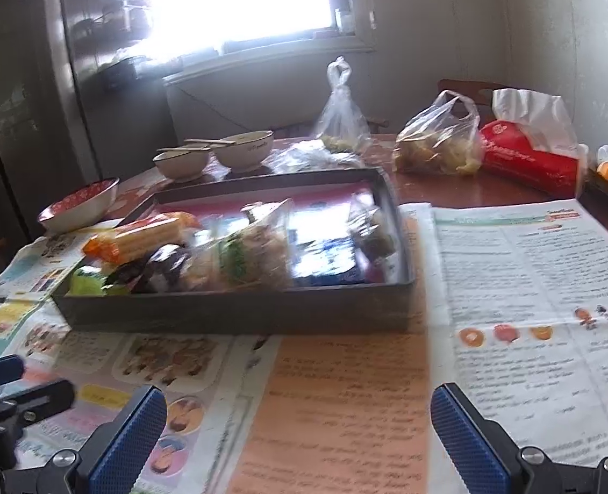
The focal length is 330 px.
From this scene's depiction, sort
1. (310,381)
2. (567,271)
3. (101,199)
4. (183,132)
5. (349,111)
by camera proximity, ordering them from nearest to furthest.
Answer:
1. (310,381)
2. (567,271)
3. (101,199)
4. (349,111)
5. (183,132)

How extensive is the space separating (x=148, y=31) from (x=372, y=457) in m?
1.50

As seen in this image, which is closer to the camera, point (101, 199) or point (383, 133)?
point (101, 199)

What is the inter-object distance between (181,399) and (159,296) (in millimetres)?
71

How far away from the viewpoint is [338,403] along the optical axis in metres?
0.17

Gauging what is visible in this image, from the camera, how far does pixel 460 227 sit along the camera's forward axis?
320mm

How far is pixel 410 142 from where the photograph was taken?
46.6 centimetres

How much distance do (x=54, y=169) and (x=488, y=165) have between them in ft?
3.89

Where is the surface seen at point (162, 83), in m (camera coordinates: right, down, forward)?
(-0.621, -0.758, 1.259)

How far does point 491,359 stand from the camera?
17.5cm

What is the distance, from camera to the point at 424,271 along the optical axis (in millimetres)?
258

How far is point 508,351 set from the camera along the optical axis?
178 mm

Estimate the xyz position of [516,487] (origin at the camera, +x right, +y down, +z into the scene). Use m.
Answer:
(0.051, 0.053, 0.049)

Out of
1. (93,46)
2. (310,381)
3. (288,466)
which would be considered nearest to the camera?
(288,466)

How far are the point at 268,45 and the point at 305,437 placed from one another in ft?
4.79

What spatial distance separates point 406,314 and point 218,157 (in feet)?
1.55

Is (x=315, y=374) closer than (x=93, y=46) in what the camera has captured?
Yes

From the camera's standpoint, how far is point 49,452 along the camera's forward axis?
5.35 inches

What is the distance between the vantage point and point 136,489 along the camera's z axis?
0.403 feet

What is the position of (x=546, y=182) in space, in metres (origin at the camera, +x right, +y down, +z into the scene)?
(0.347, -0.107, 0.378)

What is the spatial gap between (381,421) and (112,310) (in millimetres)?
210

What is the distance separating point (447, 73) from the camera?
1.16m

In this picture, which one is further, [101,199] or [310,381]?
[101,199]
